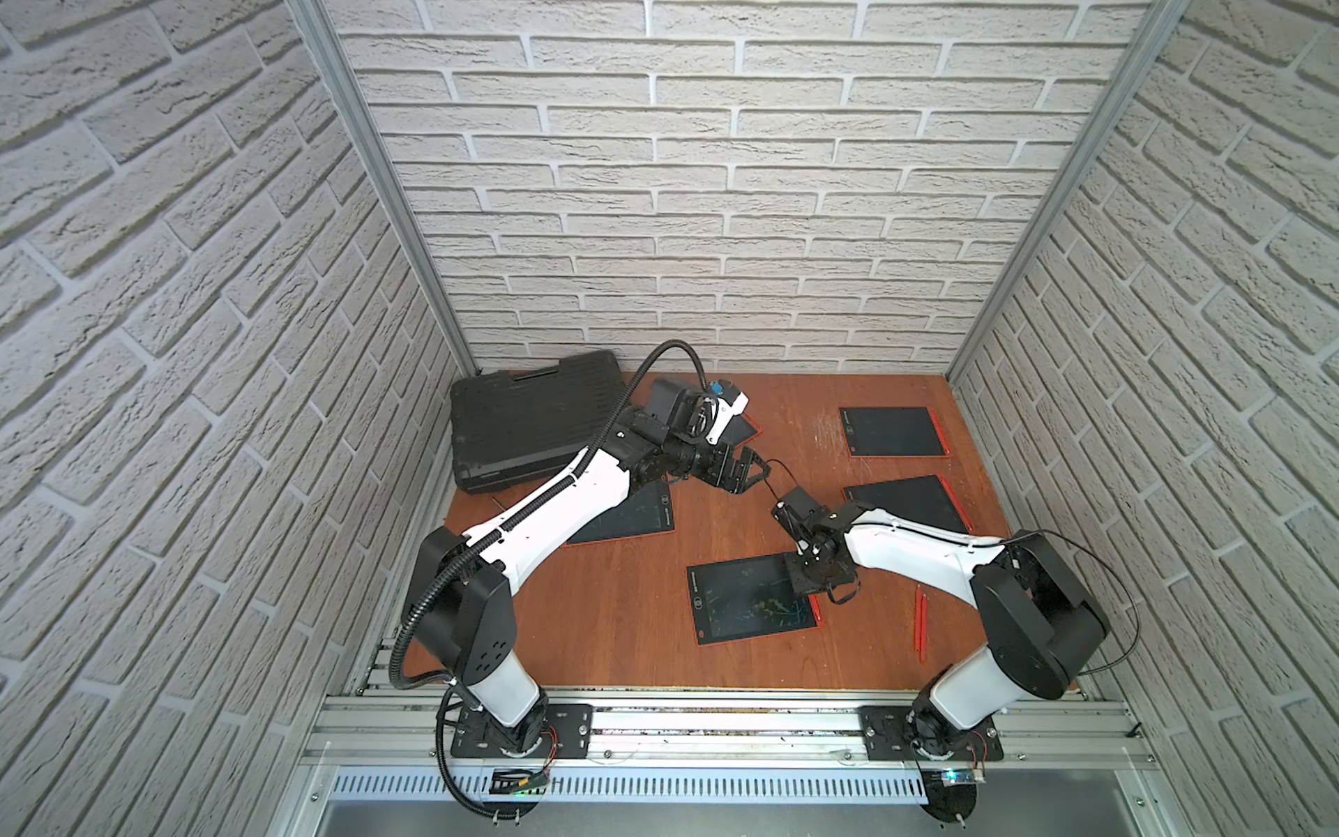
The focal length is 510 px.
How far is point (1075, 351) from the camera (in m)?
0.881
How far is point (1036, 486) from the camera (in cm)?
97.8
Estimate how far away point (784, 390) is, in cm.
120.3
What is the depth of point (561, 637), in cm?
84.6
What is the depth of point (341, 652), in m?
0.821
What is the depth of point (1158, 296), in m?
0.720
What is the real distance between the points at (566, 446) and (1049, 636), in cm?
80.4
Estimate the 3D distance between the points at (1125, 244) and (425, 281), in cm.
123.9
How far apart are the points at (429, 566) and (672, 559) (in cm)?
53.4
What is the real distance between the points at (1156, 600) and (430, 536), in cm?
96.0
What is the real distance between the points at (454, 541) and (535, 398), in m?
0.717
